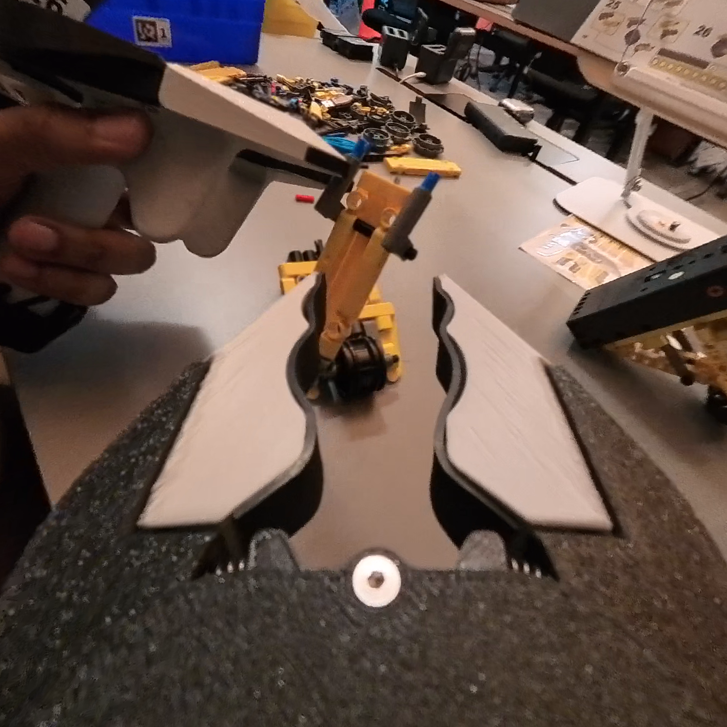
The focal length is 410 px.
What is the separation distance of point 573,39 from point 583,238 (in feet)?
0.682

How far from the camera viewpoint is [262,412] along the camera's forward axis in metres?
0.084

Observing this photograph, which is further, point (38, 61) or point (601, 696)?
point (38, 61)

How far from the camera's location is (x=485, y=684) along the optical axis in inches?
1.86

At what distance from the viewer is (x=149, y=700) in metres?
0.048

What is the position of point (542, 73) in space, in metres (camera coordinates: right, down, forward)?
(0.770, -1.258, 1.594)

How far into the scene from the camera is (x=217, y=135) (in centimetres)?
14.2

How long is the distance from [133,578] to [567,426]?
74 mm

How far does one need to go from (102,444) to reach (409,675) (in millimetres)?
184

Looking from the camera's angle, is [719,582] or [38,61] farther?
[38,61]

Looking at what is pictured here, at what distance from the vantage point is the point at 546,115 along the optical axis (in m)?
3.324

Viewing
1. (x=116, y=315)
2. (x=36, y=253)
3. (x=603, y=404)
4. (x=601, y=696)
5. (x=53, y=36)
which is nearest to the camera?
(x=601, y=696)

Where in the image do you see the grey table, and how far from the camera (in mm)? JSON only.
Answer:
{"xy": [479, 199], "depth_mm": 419}

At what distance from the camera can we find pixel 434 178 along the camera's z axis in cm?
14.0

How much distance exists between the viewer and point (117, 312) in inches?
9.28

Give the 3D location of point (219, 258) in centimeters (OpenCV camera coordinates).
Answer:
(-9.6, -7.4, 28.0)

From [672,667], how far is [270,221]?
32.6 centimetres

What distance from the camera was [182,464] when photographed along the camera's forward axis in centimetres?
7.5

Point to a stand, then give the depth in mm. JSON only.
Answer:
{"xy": [639, 152], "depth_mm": 429}

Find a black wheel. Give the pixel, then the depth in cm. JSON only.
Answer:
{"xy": [362, 366], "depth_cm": 21.1}
